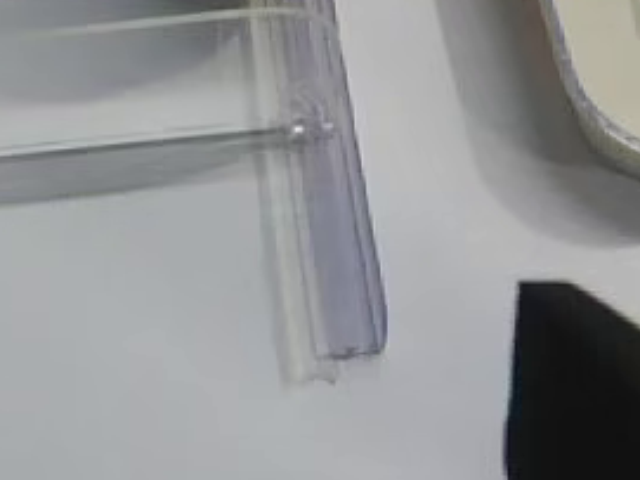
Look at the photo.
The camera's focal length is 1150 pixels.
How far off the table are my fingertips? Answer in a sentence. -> I'd estimate 16.1 cm.
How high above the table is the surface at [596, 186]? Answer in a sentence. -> It's 0.0 cm up.
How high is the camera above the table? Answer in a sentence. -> The camera is at 27.9 cm.
